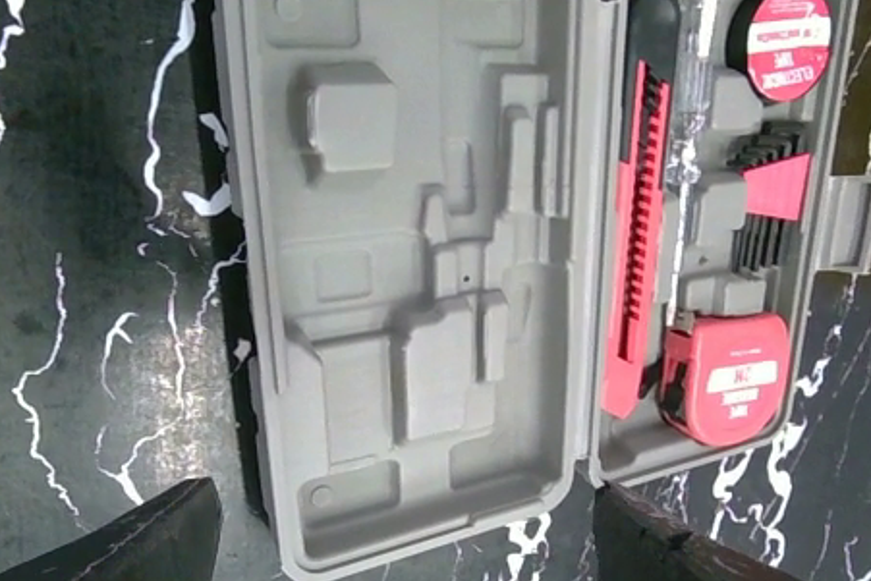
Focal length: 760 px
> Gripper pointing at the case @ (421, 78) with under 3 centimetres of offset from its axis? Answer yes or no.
yes
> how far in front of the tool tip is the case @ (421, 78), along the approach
15.1 centimetres
